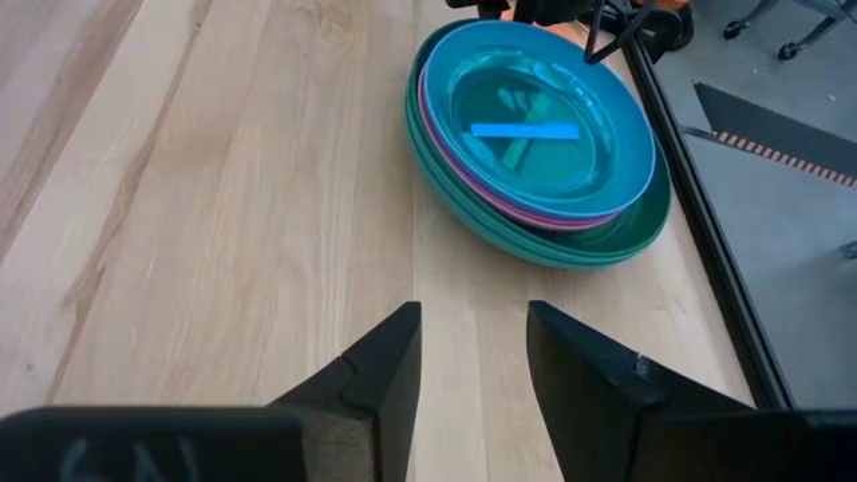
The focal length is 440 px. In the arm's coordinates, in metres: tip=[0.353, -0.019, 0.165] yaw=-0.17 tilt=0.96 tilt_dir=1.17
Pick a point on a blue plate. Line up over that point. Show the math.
Blue plate: at (549, 127)
Where the gripper would land: (354, 434)
Error right in the picture ~ 0.130 m
Error up in the picture ~ 0.233 m
Picture right, in the arm's axes = (cos(yaw), sin(yaw)) = (cos(-0.17), sin(-0.17)) = (0.986, -0.169)
Picture up, in the arm's axes = (-sin(yaw), cos(yaw)) = (0.169, 0.986)
Move = error right * picture right + error up * picture up = 0.130 * (0.986, -0.169) + 0.233 * (0.169, 0.986) = (0.168, 0.208) m
Goal = tip + move = (0.353, -0.019) + (0.168, 0.208) = (0.521, 0.189) m
Distance to move = sqrt(0.168**2 + 0.208**2) = 0.267 m
Lined up to begin with (within 0.02 m)? 0.267 >= 0.02, so no
